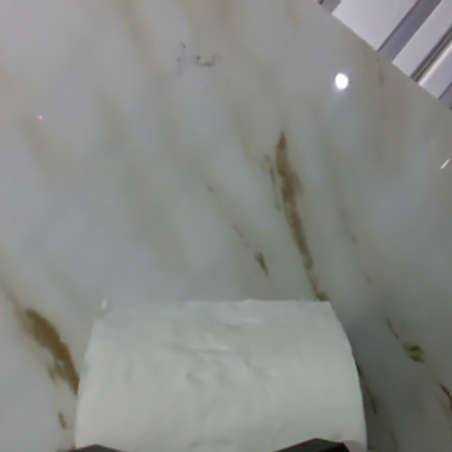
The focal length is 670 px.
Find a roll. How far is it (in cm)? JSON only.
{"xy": [220, 370], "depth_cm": 25.6}
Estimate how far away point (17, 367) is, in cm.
33.8
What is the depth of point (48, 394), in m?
0.34
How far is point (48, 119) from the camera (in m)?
0.34
